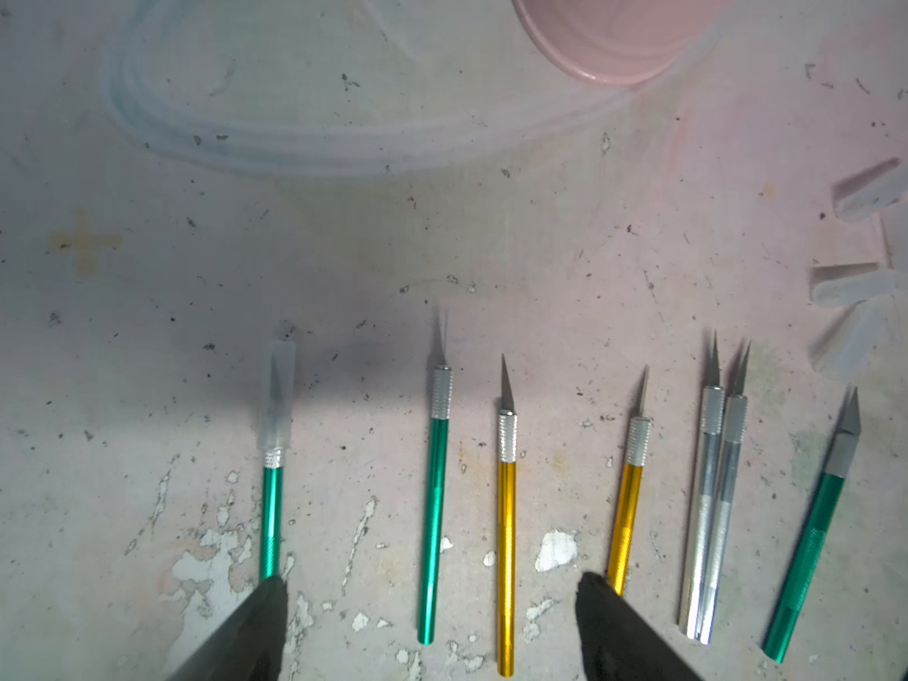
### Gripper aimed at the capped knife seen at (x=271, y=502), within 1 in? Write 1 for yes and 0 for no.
0

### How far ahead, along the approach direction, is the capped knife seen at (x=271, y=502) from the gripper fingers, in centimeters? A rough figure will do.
5

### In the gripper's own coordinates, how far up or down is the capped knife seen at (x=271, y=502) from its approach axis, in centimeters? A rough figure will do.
3 down

